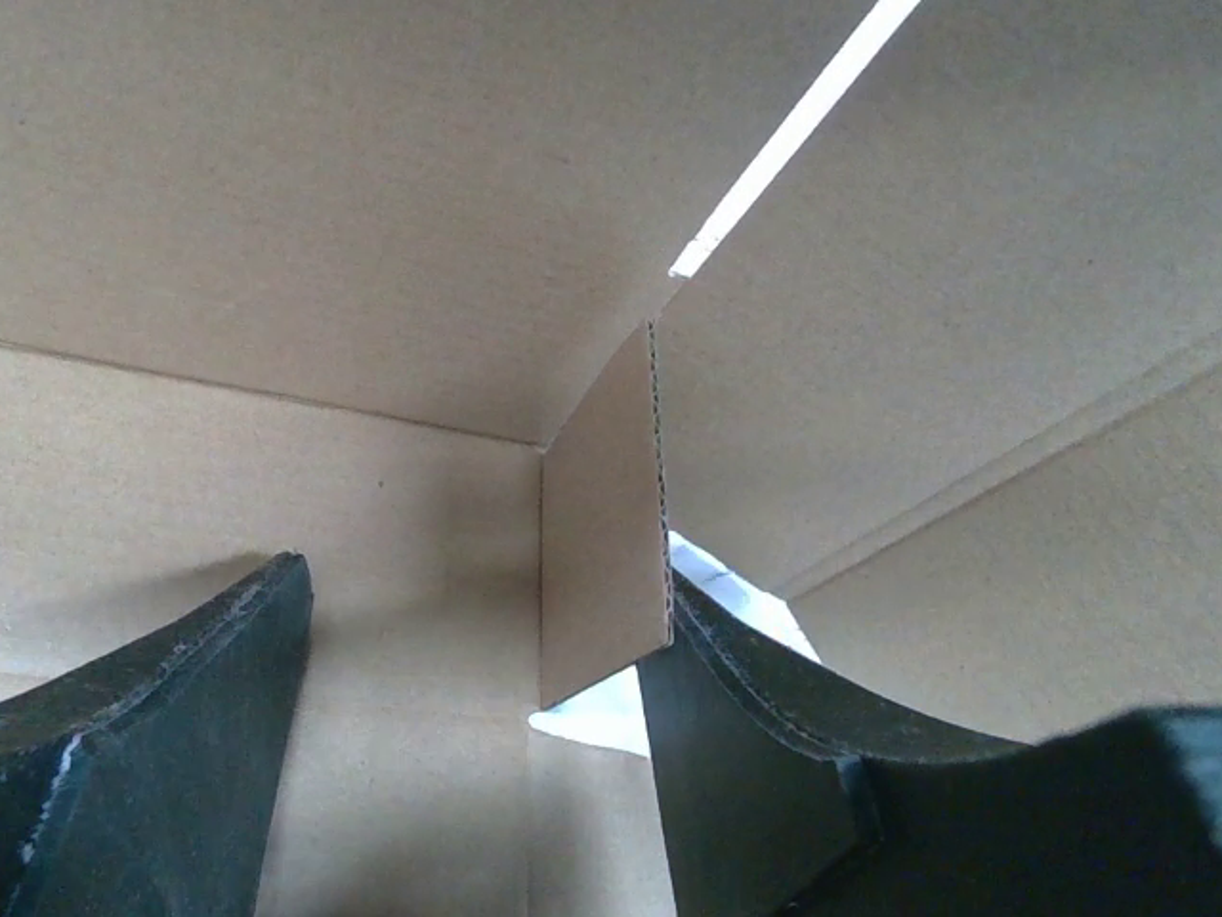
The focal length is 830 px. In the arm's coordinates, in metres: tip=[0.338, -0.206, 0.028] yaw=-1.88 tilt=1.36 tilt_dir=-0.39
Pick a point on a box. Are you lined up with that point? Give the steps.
Box: pixel (180, 295)
Going straight down, the gripper lands at: (441, 596)
Gap right in the picture ≈ -0.056 m
Gap up in the picture ≈ 0.036 m
Picture right, in the arm's axes = (cos(yaw), sin(yaw)) = (cos(-1.88), sin(-1.88)) = (-0.304, -0.953)
Picture up, in the arm's axes = (-sin(yaw), cos(yaw)) = (0.953, -0.304)
Move = gap right · picture right + gap up · picture up = -0.056 · (-0.304, -0.953) + 0.036 · (0.953, -0.304) = (0.051, 0.042) m
New position = tip + move = (0.338, -0.206) + (0.051, 0.042) = (0.389, -0.164) m
Length of the move = √(0.051² + 0.042²) = 0.066 m
Lined up (within 0.02 m)? 0.066 ≥ 0.02, so no
